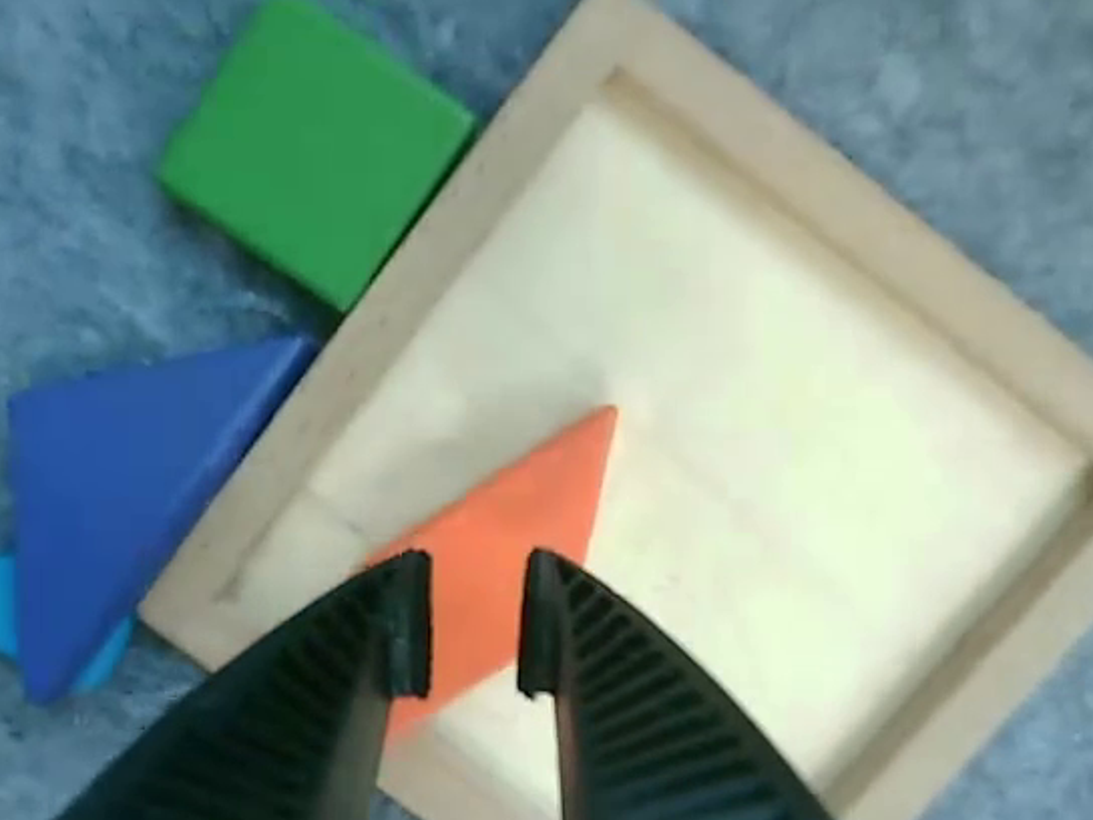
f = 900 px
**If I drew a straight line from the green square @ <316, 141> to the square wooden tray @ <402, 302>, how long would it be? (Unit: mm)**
26 millimeters

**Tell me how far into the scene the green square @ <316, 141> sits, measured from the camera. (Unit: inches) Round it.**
5 inches

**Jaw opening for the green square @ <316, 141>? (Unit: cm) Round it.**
3 centimeters

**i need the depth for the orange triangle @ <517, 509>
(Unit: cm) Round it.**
14 centimeters

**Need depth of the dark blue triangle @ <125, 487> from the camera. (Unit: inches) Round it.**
5 inches

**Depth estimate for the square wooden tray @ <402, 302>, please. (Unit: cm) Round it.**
14 centimeters

